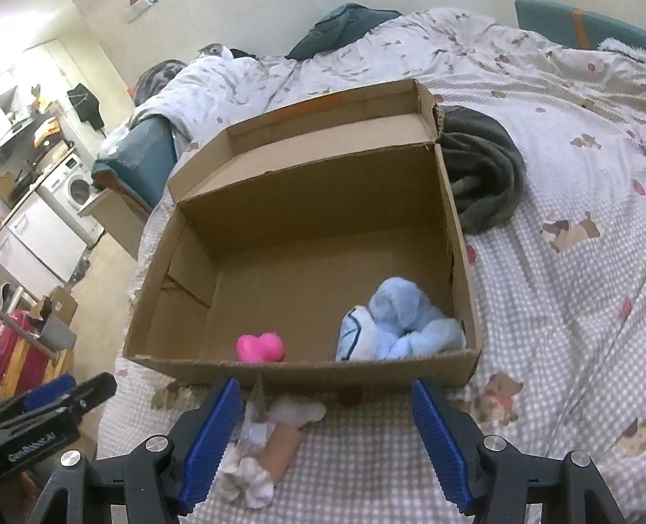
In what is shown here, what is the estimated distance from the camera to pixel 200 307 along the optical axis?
0.348 meters

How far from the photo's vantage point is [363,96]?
0.387 meters

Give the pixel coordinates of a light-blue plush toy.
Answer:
[402,326]

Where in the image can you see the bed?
(612, 265)

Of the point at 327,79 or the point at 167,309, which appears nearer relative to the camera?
the point at 167,309

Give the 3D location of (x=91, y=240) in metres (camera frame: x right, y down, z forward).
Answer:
(-2.110, -0.275, 2.308)

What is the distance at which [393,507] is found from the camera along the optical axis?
0.502ft

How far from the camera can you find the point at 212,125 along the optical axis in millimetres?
771

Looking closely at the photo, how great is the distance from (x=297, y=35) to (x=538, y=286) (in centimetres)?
159.8

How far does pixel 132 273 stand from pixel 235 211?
1.706 metres

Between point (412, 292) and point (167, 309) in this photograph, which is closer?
point (412, 292)

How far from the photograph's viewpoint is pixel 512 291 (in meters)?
0.252

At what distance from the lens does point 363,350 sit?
0.211 m

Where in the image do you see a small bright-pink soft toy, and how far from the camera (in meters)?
[261, 347], 0.271 meters

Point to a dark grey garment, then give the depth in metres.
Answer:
(484,178), 0.304 metres

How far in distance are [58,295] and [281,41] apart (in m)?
2.058

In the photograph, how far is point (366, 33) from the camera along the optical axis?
3.748 feet

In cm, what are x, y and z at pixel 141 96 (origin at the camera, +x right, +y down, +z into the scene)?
(-66.5, -63.9, 91.0)

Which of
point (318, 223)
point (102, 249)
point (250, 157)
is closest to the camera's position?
point (318, 223)

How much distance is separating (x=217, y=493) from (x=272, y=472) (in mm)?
56

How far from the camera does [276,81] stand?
3.351 feet

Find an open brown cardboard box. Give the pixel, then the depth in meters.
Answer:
(310, 203), 0.321 meters
